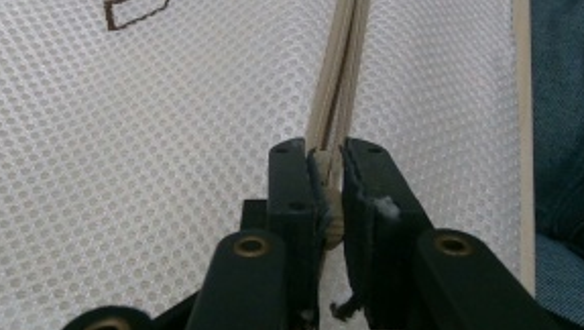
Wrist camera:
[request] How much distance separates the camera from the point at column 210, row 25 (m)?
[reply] About 0.177 metres
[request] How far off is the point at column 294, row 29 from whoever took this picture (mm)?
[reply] About 175 millimetres
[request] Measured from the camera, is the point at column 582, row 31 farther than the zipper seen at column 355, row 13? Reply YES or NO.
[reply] YES
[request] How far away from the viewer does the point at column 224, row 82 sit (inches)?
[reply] About 6.5 inches
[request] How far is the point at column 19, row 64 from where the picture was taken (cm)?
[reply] About 15.8 centimetres
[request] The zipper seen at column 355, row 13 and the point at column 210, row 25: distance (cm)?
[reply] About 5.9 centimetres
